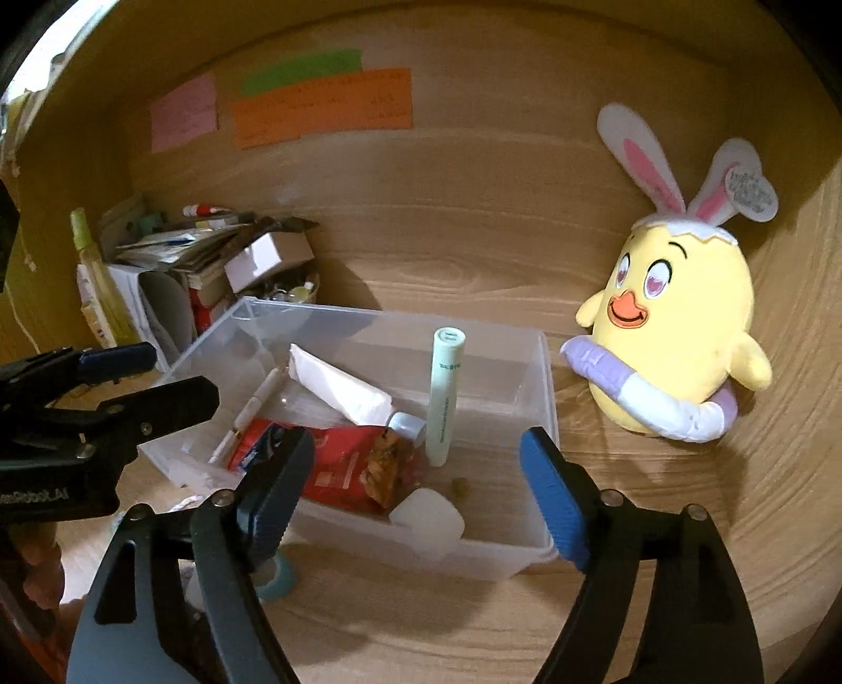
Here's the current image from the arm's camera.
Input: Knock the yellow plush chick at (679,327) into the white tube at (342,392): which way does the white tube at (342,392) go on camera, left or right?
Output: left
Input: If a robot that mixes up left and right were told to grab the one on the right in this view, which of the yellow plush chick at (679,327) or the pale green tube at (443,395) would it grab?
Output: the pale green tube
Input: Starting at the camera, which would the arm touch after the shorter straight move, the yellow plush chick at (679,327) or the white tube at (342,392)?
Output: the yellow plush chick
